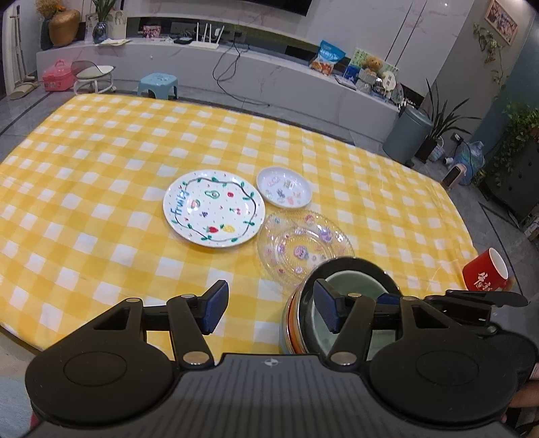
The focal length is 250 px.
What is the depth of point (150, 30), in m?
1.33
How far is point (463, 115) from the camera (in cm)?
157.8
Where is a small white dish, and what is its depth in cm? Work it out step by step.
Pixel: (284, 187)
Endpoints: (256, 179), (311, 197)
Apparent size = sqrt((311 - 256)**2 + (197 - 179)**2) = 58 px
True size ~ 10.0 cm
Depth = focal length * true size / apparent size = 250 * 10.0 / 58 = 43.1 cm
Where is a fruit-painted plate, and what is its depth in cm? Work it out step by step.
Pixel: (214, 209)
Endpoints: (163, 209), (265, 209)
Apparent size = 265 - 163 = 102 px
True size ~ 14.9 cm
Depth = focal length * true size / apparent size = 250 * 14.9 / 102 = 36.5 cm
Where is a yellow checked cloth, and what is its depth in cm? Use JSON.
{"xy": [101, 162], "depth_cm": 35.8}
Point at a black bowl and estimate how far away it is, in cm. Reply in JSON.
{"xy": [354, 264], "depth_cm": 23.7}
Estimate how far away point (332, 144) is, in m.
0.61
